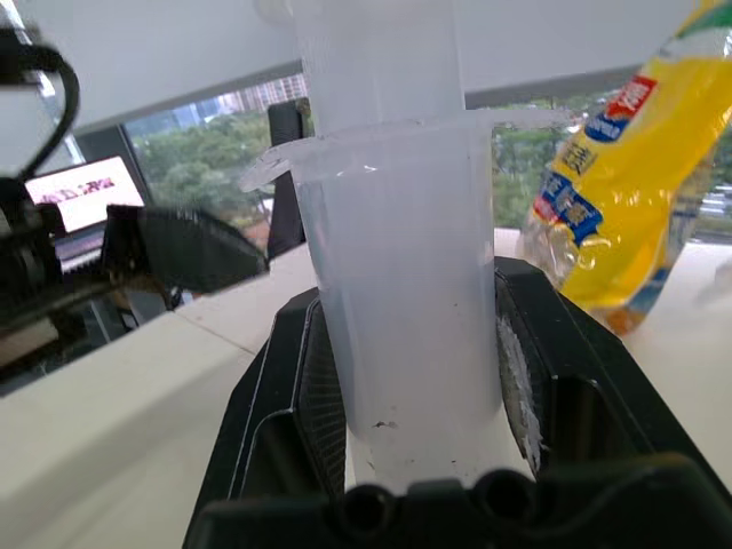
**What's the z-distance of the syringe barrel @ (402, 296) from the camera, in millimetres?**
Looks like 76 mm.

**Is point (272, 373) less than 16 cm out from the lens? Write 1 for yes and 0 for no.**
1

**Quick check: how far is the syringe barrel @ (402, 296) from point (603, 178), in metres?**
Just about 0.315 m.

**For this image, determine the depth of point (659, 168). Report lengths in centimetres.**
Approximately 30.1 cm.

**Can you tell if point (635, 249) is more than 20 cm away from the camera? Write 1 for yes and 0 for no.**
1

